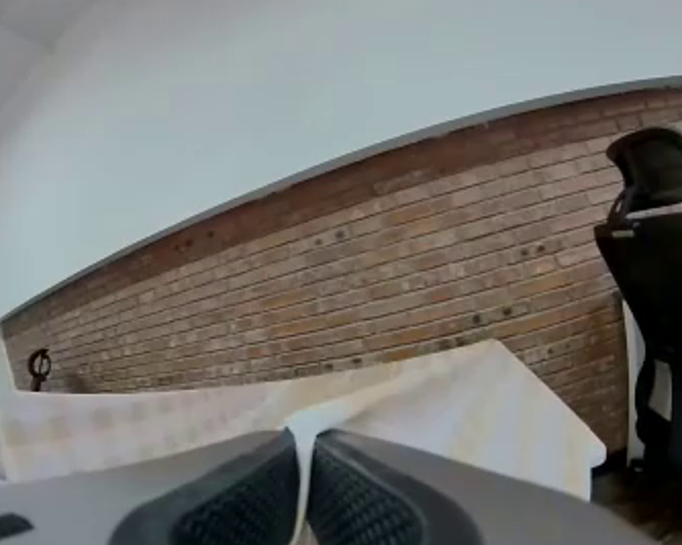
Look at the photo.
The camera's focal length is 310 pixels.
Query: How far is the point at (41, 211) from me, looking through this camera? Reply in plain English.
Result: The point at (41, 211) sits 133.1 centimetres from the camera.
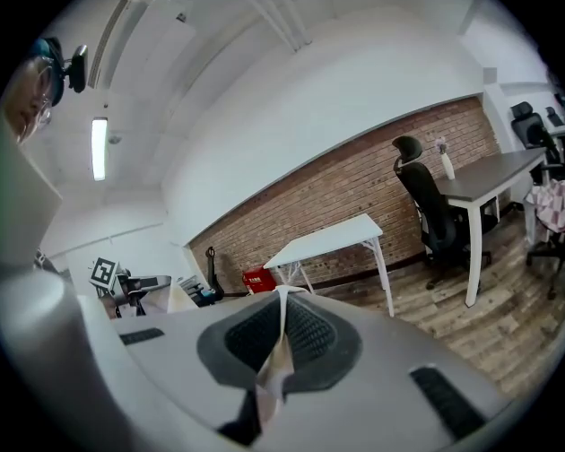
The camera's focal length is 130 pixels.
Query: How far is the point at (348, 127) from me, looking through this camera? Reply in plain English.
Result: The point at (348, 127) sits 100.6 centimetres from the camera.
